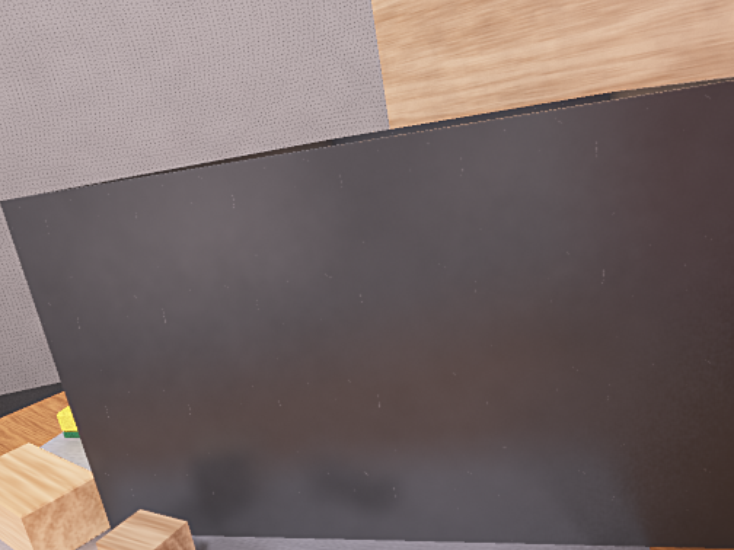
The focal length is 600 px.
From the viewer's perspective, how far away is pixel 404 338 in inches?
11.91

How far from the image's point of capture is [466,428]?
0.307 metres

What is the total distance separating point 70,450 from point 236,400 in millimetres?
278

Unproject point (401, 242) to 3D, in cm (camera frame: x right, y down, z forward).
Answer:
(1.6, -1.5, 29.0)

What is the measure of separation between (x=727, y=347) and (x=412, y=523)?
0.184 m

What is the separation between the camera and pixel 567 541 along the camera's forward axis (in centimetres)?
31.1

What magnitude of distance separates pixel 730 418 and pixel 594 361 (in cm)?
6.6

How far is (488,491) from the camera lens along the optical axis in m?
0.314

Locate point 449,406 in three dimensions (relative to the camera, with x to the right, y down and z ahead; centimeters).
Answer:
(4.2, 6.8, 30.6)

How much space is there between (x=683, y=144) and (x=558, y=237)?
61 millimetres

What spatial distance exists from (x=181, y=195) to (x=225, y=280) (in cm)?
4.8

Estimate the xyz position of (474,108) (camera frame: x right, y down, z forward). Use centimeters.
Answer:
(18.0, -27.8, 103.5)

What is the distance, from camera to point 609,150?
258mm

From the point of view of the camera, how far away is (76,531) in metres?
0.377

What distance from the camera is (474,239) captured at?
28.1cm

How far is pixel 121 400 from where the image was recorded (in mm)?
357

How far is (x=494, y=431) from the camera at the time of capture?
0.304m
